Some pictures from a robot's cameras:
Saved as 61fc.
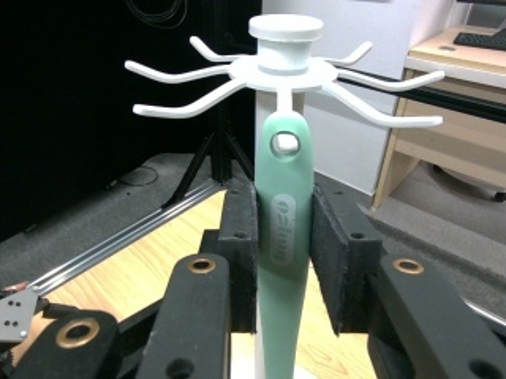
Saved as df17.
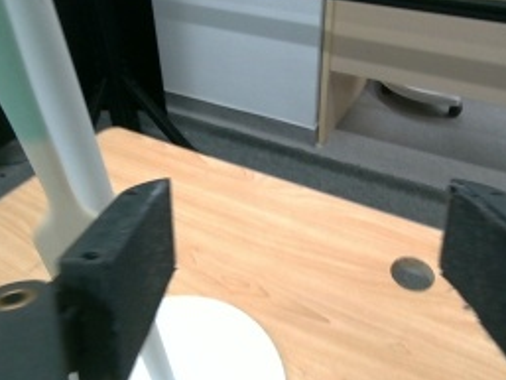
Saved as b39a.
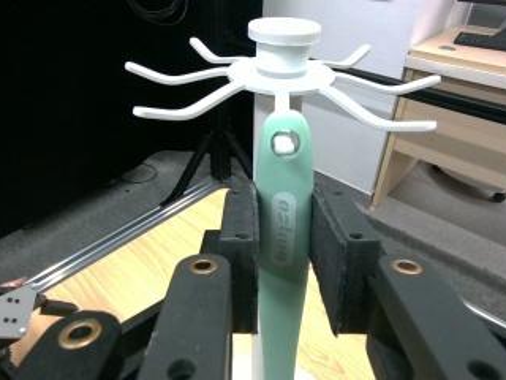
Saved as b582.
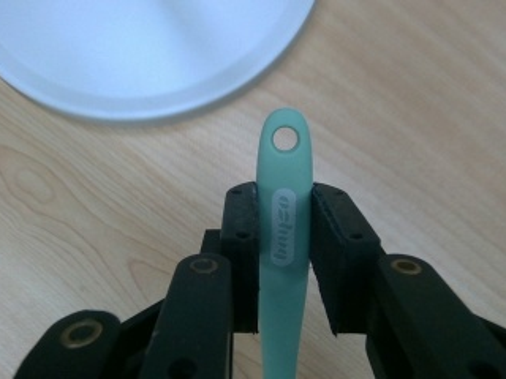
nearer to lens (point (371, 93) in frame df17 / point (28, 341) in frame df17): point (28, 341) in frame df17
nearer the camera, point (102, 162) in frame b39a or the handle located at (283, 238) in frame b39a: the handle located at (283, 238) in frame b39a
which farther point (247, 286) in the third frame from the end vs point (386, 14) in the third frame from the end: point (386, 14) in the third frame from the end
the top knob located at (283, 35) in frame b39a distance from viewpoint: 0.11 m
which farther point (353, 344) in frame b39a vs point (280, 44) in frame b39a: point (353, 344) in frame b39a
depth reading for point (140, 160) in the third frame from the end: 0.68 m
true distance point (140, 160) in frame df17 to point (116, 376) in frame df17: 0.63 m
